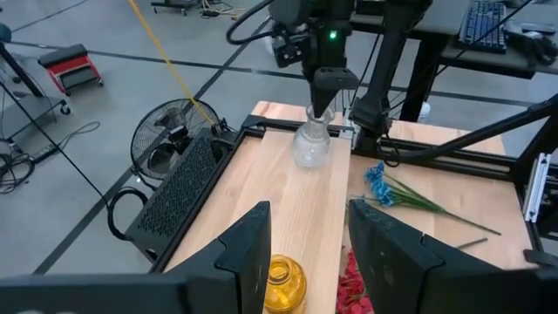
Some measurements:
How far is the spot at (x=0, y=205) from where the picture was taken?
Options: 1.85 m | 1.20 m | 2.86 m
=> 1.85 m
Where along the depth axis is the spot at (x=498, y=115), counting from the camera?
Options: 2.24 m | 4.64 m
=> 2.24 m
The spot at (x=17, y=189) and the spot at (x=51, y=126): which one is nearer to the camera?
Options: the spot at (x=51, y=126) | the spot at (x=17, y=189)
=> the spot at (x=17, y=189)
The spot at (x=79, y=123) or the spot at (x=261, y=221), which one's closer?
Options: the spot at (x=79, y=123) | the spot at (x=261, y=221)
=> the spot at (x=261, y=221)
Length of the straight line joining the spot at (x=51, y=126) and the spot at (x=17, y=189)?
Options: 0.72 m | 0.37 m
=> 0.72 m
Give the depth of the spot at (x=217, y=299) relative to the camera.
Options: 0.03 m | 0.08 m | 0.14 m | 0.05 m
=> 0.05 m
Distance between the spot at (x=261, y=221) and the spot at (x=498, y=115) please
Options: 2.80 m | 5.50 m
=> 2.80 m
